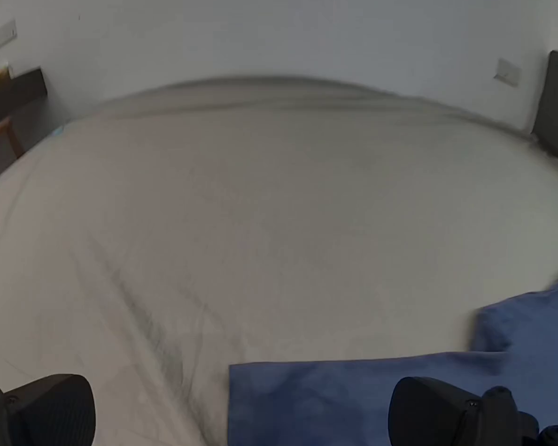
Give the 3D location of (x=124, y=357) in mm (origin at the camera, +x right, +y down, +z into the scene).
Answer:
(-108, 94, 151)

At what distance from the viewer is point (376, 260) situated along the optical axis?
0.238 metres

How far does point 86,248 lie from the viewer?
0.760ft

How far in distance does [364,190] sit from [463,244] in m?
0.138

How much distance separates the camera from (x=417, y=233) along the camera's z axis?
0.272 metres

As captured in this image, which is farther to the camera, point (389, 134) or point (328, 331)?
point (389, 134)

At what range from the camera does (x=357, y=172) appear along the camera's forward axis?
1.202ft

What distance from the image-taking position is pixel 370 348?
17.0cm

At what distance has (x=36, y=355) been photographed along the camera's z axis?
135 mm

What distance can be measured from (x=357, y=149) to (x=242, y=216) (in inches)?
10.07

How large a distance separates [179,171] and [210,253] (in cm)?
17.4

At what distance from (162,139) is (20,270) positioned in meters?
0.335

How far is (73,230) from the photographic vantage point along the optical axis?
253 mm

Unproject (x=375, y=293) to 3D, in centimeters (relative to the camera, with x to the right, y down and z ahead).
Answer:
(8.2, 5.6, 20.9)

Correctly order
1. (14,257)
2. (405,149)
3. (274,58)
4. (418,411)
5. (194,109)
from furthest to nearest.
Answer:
1. (274,58)
2. (194,109)
3. (405,149)
4. (14,257)
5. (418,411)

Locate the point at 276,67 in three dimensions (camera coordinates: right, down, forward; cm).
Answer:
(0.6, -55.9, 86.6)

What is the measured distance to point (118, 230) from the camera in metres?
0.255

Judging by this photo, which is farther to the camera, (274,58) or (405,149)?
(274,58)

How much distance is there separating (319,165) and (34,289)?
386mm

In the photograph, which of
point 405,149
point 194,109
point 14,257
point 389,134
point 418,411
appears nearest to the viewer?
point 418,411

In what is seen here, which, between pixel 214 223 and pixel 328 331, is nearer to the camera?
pixel 328 331

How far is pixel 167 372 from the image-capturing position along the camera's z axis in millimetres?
147

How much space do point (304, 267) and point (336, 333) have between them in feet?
0.217
